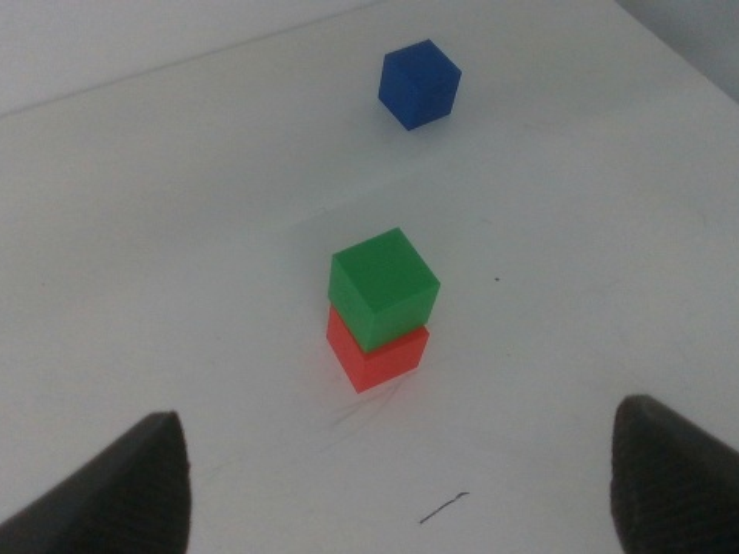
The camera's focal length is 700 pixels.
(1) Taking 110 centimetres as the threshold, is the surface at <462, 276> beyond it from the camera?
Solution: no
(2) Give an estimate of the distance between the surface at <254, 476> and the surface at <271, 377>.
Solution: around 7.2 centimetres
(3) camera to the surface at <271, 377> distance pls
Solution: around 50.5 centimetres
